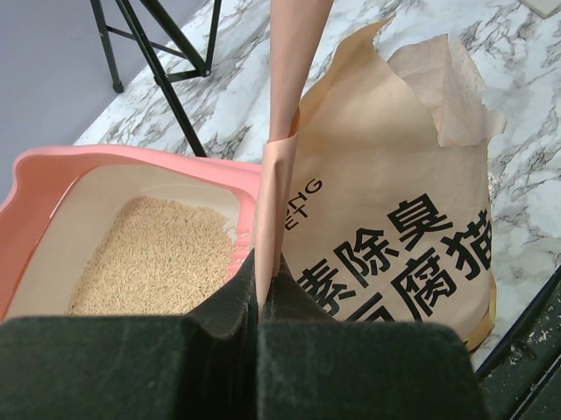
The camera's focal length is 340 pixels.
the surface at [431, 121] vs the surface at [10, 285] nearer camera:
the surface at [431, 121]
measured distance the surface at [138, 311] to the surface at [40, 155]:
0.206 meters
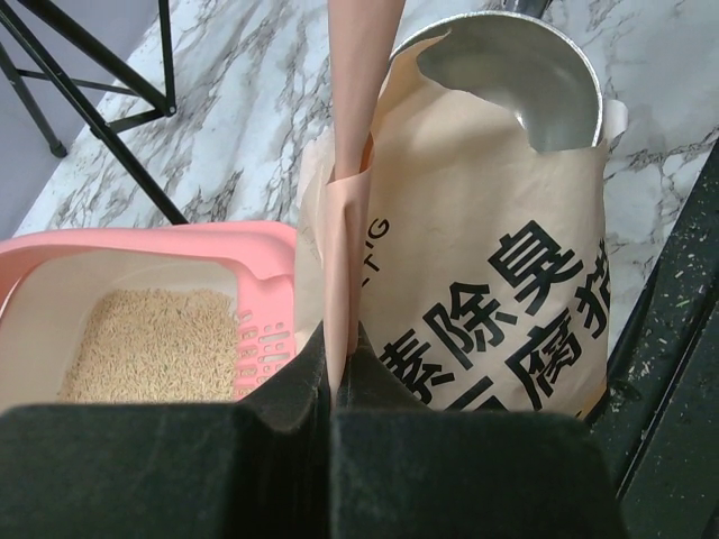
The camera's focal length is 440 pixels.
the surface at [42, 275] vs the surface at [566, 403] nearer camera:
the surface at [566, 403]
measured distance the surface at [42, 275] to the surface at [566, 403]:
0.450 meters
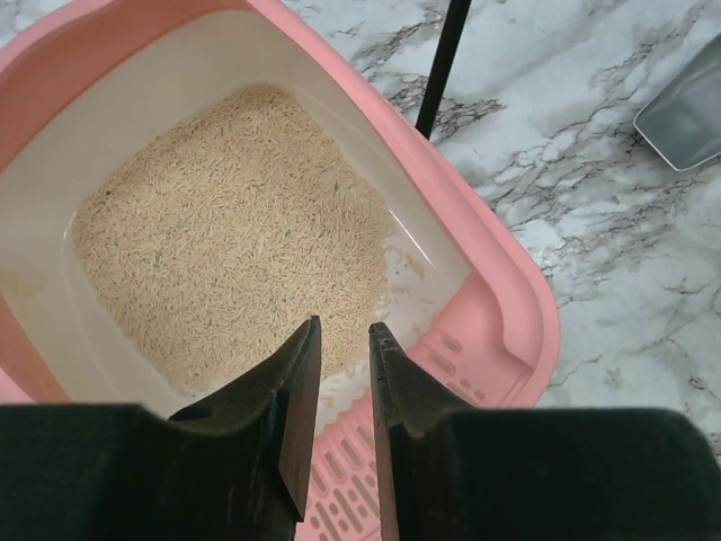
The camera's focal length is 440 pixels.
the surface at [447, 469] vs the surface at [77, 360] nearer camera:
the surface at [447, 469]
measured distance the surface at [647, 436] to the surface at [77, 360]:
0.356 meters
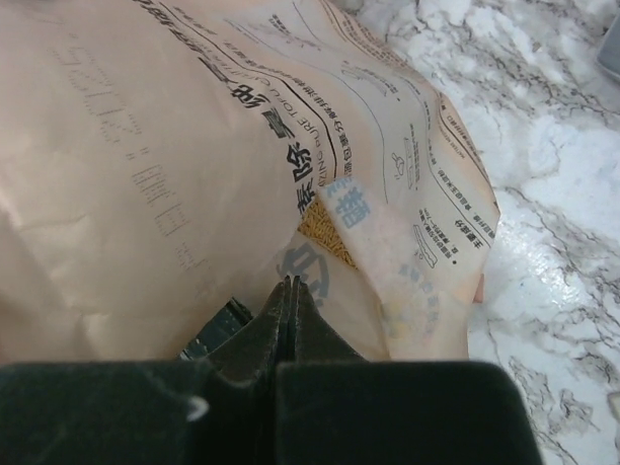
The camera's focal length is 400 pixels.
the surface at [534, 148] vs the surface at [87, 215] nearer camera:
the surface at [87, 215]
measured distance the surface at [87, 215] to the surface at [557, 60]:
0.317 meters
